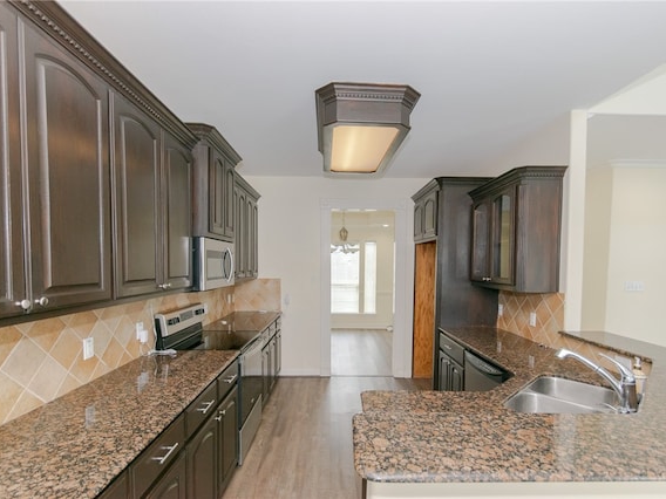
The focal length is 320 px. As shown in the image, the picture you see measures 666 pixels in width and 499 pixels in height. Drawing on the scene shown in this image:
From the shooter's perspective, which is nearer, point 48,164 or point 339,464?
point 48,164

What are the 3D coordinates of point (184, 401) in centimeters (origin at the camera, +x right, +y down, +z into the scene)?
(-69, 71, 153)

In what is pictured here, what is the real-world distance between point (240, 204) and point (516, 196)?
2532mm

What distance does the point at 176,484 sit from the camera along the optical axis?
1.44m

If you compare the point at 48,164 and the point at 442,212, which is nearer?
the point at 48,164

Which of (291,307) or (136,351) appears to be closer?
(136,351)

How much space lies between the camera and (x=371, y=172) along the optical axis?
2672 mm

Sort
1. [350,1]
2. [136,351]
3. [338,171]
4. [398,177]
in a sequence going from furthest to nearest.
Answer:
[398,177]
[338,171]
[136,351]
[350,1]

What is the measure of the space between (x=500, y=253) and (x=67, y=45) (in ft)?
9.76

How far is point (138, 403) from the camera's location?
4.85 feet

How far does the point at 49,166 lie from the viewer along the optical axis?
3.63 ft

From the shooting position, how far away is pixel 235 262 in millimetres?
3060

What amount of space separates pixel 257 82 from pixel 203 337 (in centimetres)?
210

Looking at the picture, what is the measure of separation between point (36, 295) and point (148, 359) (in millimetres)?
1299

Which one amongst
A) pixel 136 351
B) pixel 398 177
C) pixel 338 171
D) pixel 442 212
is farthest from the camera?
pixel 398 177

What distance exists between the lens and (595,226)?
367 cm

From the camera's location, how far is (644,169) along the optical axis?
137 inches

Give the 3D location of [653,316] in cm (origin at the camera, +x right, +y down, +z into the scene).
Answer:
(374, 79, 352)

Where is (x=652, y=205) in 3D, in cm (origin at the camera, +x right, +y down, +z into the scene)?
(371, -51, 350)

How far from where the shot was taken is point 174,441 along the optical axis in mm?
1415

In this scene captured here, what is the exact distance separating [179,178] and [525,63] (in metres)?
2.15

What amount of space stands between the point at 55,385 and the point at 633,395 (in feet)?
8.65

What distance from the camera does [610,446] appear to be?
0.91 m
